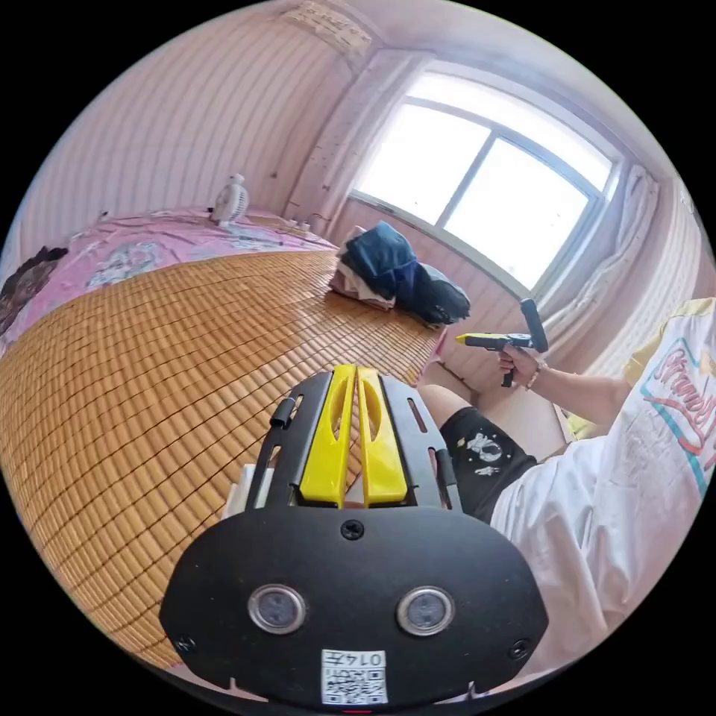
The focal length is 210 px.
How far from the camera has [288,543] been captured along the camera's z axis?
4.0cm

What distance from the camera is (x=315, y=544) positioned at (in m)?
0.041

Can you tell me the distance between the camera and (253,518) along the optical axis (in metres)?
0.045

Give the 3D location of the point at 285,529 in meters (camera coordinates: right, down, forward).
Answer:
(-0.020, 0.044, 0.043)

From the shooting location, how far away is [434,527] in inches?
1.77

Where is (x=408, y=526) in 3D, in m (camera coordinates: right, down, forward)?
(0.012, 0.043, 0.046)

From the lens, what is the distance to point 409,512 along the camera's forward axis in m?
0.049

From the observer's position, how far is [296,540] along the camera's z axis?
0.041 meters

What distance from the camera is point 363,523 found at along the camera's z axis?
0.153 feet

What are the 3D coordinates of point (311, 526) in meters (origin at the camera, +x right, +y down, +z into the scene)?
(-0.013, 0.043, 0.045)

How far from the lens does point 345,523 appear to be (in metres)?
0.047

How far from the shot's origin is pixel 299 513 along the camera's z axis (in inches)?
1.89
